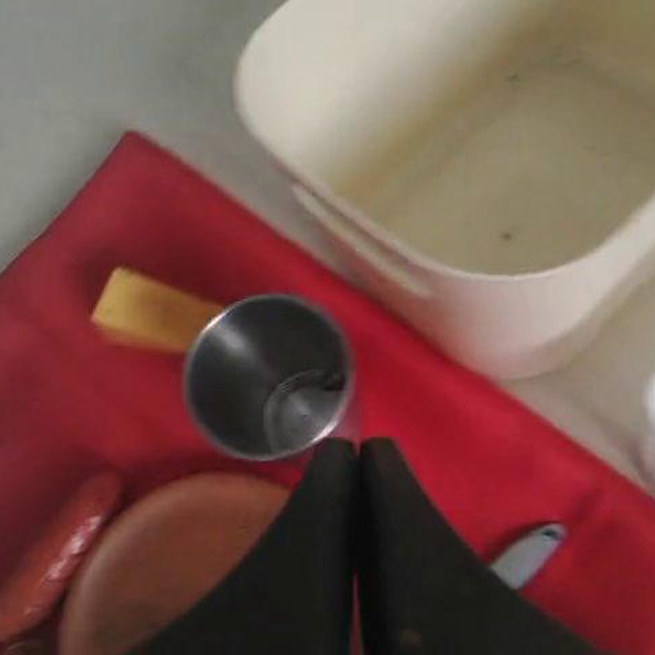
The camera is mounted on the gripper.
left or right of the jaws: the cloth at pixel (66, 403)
left
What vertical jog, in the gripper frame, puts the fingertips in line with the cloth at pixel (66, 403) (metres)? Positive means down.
0.120
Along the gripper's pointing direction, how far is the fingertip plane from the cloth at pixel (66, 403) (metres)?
0.250
